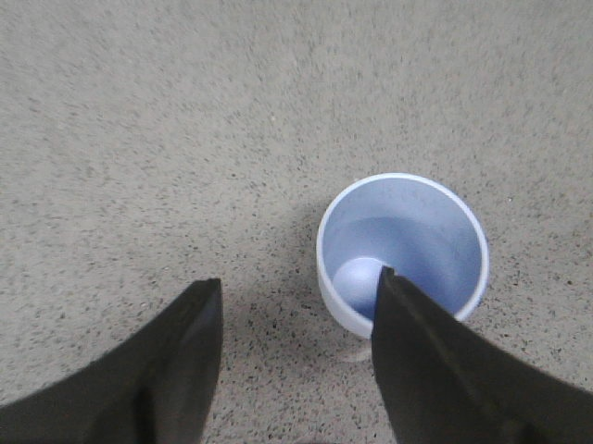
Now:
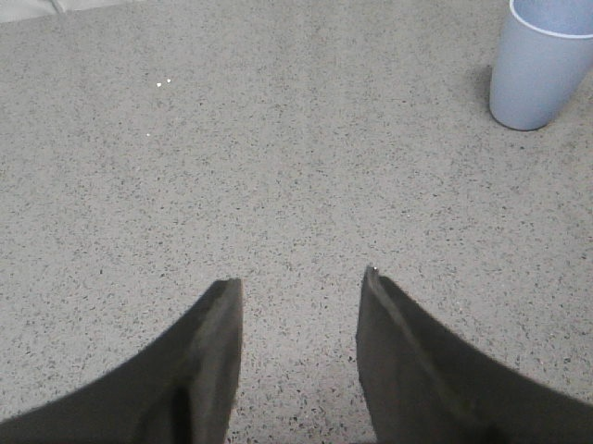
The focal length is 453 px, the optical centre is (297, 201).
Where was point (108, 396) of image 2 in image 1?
on the gripper
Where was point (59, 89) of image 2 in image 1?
out of view
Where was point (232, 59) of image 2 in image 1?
[191, 95]
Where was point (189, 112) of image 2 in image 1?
[131, 189]
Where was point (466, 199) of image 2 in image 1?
hidden
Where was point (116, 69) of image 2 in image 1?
[27, 102]
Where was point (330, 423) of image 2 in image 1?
out of view
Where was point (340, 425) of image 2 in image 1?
out of view
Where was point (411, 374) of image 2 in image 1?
on the gripper
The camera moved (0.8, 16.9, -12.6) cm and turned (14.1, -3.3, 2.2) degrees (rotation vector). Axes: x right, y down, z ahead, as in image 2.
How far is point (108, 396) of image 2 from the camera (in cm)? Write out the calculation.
In image 1: it moves with the camera, so can't triangulate
Depth by eye ≈ 6.6 cm
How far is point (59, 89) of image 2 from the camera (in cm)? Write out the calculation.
In image 1: out of view, so can't triangulate
Depth by eye ≈ 49.5 cm
